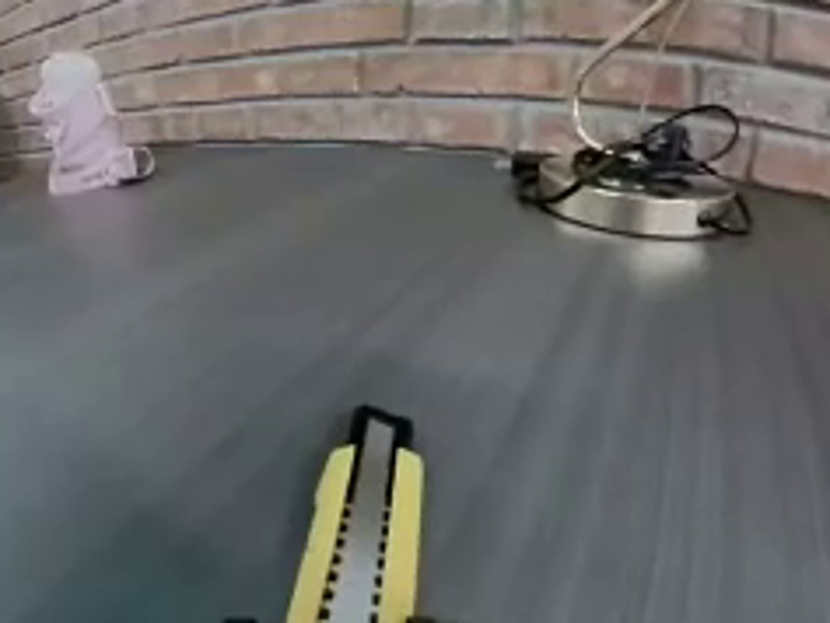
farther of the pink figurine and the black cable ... the pink figurine
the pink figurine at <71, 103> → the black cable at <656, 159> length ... 67.4 centimetres
